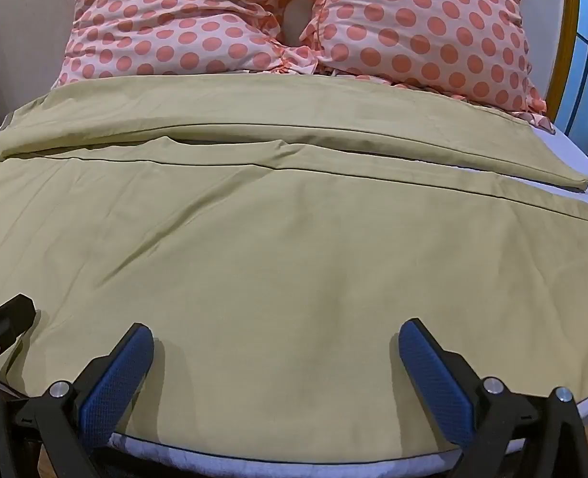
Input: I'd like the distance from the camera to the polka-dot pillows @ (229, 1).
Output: 15.1 in
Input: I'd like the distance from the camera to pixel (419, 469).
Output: 2.9 in
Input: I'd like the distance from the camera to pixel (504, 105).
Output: 14.0 in
